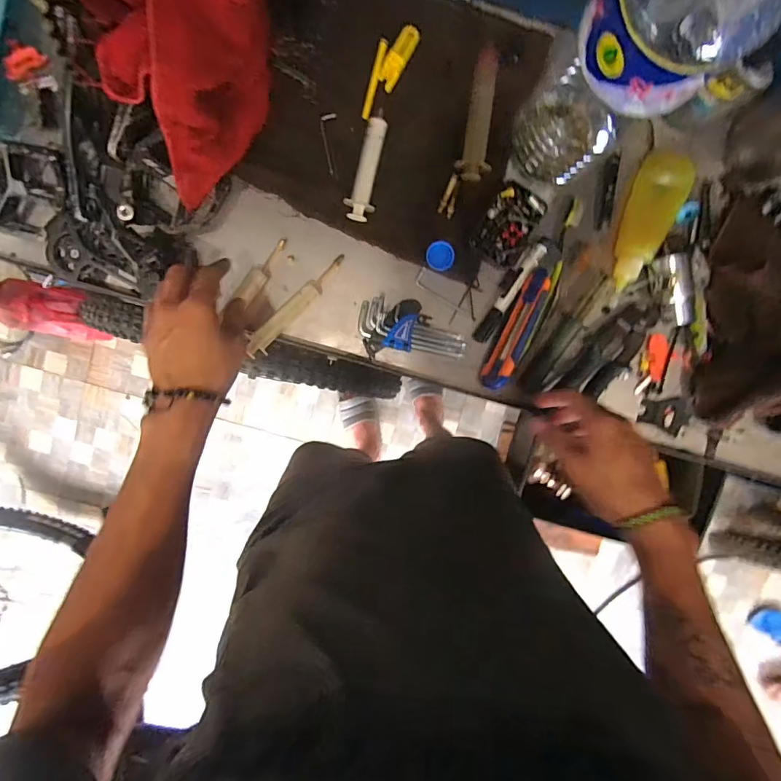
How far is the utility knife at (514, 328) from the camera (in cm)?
50.9
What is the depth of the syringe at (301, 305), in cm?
50.3
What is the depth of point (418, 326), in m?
0.501
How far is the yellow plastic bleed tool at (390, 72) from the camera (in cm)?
47.7
